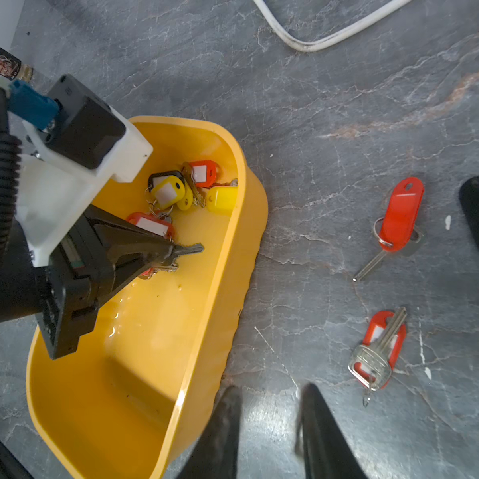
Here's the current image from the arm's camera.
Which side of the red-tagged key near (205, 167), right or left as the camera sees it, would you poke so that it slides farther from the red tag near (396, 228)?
right
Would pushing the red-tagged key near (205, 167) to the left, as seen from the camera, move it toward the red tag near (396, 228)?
no
